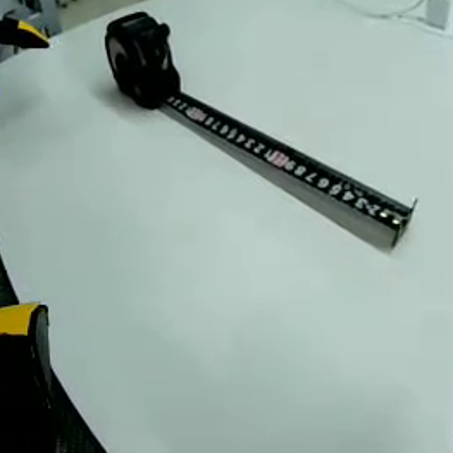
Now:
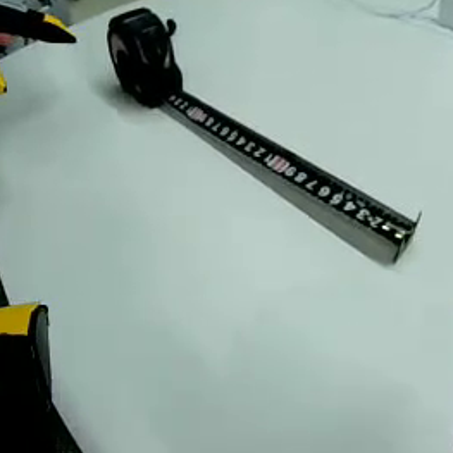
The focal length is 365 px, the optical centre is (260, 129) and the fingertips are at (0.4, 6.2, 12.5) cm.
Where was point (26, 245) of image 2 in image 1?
[27, 246]
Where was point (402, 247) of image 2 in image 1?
[399, 232]
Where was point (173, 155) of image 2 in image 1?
[171, 155]
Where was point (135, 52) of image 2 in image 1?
[134, 55]
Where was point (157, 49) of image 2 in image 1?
[156, 50]
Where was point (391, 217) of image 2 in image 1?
[388, 204]
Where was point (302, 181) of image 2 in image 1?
[302, 174]
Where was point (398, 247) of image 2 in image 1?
[396, 232]
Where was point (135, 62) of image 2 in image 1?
[134, 65]
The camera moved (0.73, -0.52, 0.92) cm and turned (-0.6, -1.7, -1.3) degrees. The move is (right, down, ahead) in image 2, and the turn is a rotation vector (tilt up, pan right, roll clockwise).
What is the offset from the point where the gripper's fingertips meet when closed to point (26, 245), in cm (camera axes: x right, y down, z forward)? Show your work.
Same point in image 1: (27, 246)
Lens distortion: too large to triangulate
Estimated depth ≈ 20.6 cm
Right of the camera ≈ -16.2 cm
Down from the camera ≈ 8.0 cm
Offset = (right, down, depth) - fingertips = (-16.2, 8.0, 20.6) - (0.4, 6.2, 12.5) = (-16.6, 1.8, 8.1) cm
Would the fingertips close on that exact spot? no
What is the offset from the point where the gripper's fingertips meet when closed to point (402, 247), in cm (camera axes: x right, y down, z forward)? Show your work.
Same point in image 1: (399, 232)
Lens distortion: too large to triangulate
Estimated depth ≈ 18.5 cm
Right of the camera ≈ 7.9 cm
Down from the camera ≈ 6.5 cm
Offset = (right, down, depth) - fingertips = (7.9, 6.5, 18.5) - (0.4, 6.2, 12.5) = (7.5, 0.3, 6.0) cm
Would the fingertips close on that exact spot? no
